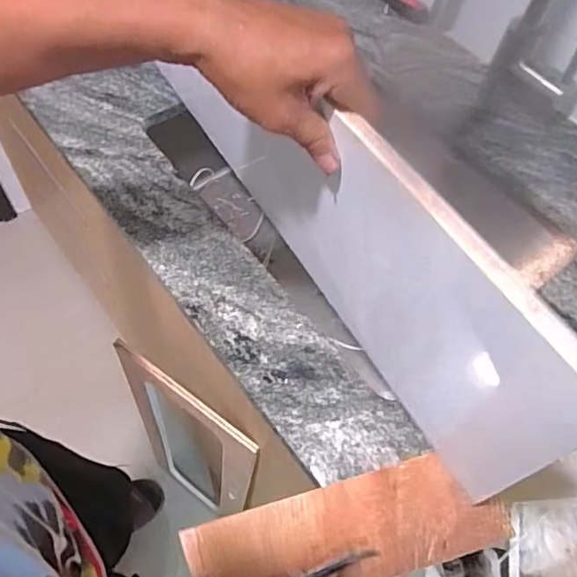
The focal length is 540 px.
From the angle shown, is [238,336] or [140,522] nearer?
[238,336]

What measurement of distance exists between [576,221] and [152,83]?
571mm

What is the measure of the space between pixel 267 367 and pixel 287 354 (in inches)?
0.98

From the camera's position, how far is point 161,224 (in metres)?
0.61

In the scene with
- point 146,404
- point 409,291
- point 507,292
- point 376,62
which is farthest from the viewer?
point 146,404

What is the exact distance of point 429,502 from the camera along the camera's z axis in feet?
1.56

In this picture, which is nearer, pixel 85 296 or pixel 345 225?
pixel 345 225

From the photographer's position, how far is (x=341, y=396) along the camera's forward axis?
1.754ft

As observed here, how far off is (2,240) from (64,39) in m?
1.48

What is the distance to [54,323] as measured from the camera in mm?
1536

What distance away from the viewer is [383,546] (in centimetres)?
46.4

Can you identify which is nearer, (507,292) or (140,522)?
(507,292)

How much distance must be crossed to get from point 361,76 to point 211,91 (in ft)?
1.52

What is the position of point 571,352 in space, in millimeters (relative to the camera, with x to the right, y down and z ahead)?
(128, 29, 262)

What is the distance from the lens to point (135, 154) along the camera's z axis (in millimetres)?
660

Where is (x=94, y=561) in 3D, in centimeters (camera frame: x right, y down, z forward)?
(-17.6, 24.4, 47.3)

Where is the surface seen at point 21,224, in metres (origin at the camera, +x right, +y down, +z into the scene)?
(-0.828, -0.198, 1.579)

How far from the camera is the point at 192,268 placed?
58.8cm

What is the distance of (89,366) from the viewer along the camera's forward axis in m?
1.50

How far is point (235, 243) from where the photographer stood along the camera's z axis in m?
0.61

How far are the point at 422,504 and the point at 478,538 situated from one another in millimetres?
52

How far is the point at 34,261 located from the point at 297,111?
4.812 ft

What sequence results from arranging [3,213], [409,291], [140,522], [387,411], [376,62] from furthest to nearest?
[3,213] > [140,522] > [376,62] > [409,291] > [387,411]
